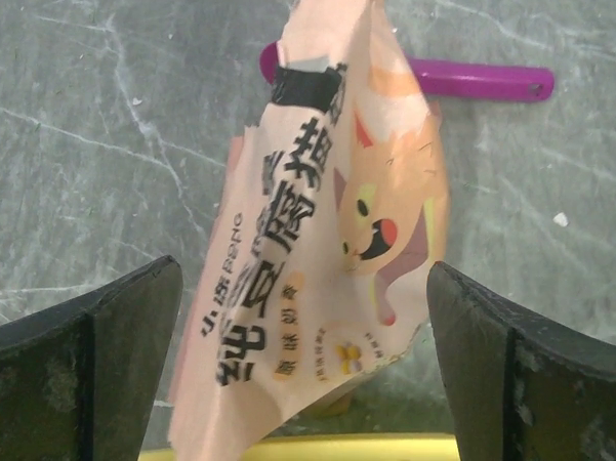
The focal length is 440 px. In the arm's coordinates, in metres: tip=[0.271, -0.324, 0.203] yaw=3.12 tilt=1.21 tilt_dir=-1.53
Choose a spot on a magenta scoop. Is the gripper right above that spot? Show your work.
Magenta scoop: at (490, 82)
Spot straight below the gripper: (338, 302)
Gap right in the picture ≈ 0.107 m
Gap up in the picture ≈ 0.177 m
Picture right, in the arm's axes = (cos(yaw), sin(yaw)) = (cos(3.12), sin(3.12)) = (-1.000, 0.022)
Picture up, in the arm's axes = (-sin(yaw), cos(yaw)) = (-0.022, -1.000)
Move = gap right * picture right + gap up * picture up = 0.107 * (-1.000, 0.022) + 0.177 * (-0.022, -1.000) = (-0.111, -0.175) m
Target = tip + move = (0.271, -0.324) + (-0.111, -0.175) = (0.160, -0.499) m
Distance to move = sqrt((-0.111)^2 + (-0.175)^2) = 0.207 m
Lined up (within 0.02 m)? 0.207 >= 0.02, so no
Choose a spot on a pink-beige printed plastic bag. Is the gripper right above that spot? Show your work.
Pink-beige printed plastic bag: at (309, 311)
Spot straight below the gripper: (338, 302)
Gap right in the picture ≈ -0.012 m
Gap up in the picture ≈ -0.006 m
Picture right, in the arm's axes = (cos(yaw), sin(yaw)) = (cos(3.12), sin(3.12)) = (-1.000, 0.022)
Picture up, in the arm's axes = (-sin(yaw), cos(yaw)) = (-0.022, -1.000)
Move = gap right * picture right + gap up * picture up = -0.012 * (-1.000, 0.022) + (-0.006) * (-0.022, -1.000) = (0.012, 0.006) m
Target = tip + move = (0.271, -0.324) + (0.012, 0.006) = (0.283, -0.318) m
Distance to move = sqrt(0.012^2 + 0.006^2) = 0.013 m
Lined up (within 0.02 m)? 0.013 < 0.02, so yes
